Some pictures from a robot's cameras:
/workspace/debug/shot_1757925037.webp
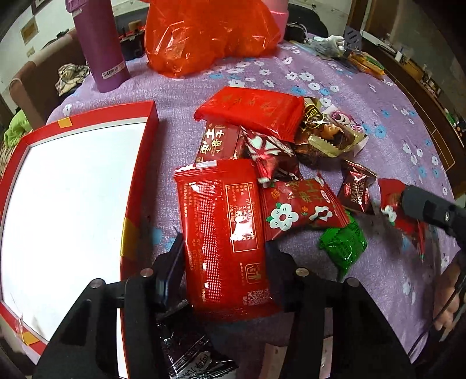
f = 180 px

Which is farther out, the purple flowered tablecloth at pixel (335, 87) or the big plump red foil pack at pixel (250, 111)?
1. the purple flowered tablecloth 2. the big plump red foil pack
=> 1
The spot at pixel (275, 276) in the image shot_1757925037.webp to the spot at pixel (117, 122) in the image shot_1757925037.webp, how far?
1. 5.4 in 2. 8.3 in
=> 2
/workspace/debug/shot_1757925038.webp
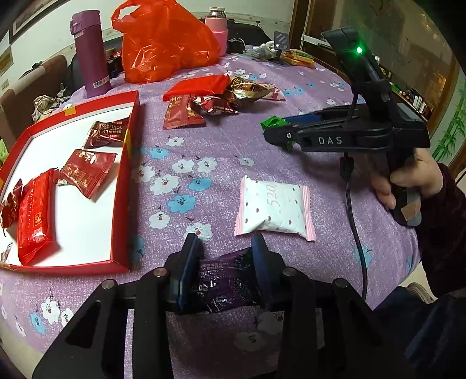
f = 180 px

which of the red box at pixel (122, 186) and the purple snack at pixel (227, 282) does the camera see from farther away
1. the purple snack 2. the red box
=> 2
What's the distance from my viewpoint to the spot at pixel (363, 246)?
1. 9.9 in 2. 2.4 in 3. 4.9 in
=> 3
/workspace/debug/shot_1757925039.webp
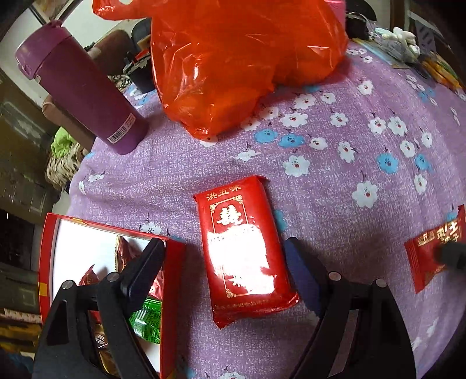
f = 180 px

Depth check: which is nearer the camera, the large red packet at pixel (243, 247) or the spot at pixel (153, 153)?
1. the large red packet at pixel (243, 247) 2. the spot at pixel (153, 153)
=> 1
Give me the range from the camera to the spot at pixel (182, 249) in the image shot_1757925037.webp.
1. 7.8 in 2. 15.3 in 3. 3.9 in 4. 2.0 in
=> 3
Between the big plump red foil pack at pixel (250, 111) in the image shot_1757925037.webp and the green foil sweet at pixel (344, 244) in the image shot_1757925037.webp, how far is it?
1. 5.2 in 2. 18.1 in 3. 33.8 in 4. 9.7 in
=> 1
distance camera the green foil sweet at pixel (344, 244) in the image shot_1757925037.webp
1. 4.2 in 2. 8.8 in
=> 1
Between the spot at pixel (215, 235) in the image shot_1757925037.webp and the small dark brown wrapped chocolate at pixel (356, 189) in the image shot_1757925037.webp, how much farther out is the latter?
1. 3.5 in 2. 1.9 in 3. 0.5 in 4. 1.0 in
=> 4
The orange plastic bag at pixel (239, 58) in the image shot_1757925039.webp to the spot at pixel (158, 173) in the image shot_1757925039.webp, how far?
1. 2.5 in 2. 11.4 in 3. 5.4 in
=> 3
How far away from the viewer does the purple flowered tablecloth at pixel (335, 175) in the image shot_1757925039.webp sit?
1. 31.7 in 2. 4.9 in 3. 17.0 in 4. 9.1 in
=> 2
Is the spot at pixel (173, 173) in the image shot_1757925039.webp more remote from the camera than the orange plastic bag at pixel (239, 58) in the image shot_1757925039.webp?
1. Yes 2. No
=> 1
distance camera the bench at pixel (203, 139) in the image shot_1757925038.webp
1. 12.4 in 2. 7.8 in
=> 2
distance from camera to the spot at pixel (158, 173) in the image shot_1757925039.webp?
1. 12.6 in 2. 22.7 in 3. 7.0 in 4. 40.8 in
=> 3
